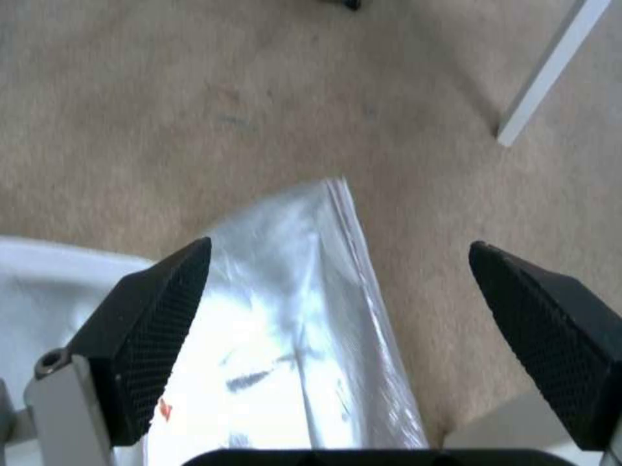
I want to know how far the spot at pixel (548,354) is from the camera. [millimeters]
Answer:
83
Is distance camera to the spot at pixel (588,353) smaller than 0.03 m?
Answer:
no
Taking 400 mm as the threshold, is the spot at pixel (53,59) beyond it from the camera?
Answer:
yes
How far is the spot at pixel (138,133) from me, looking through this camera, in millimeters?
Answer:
542
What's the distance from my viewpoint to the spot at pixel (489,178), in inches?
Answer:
23.2
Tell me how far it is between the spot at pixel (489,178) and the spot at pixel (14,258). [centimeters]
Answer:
76.0
